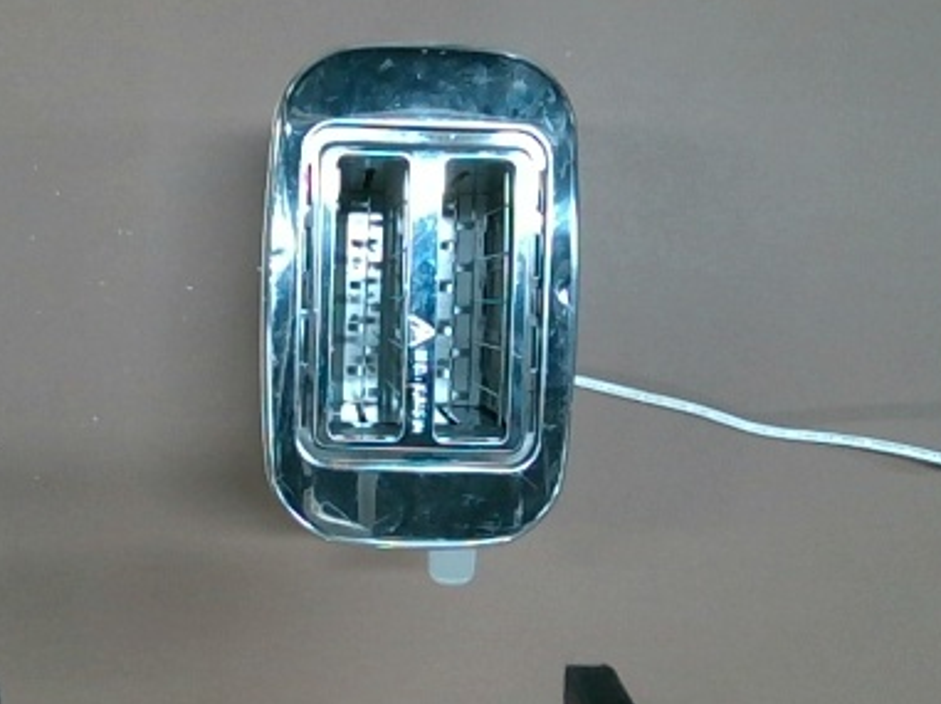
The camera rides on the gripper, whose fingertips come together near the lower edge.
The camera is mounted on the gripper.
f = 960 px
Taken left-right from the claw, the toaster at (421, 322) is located 5.0cm right.
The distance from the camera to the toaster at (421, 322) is 47.0cm.
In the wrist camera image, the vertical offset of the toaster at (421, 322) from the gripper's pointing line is 3.1cm up.
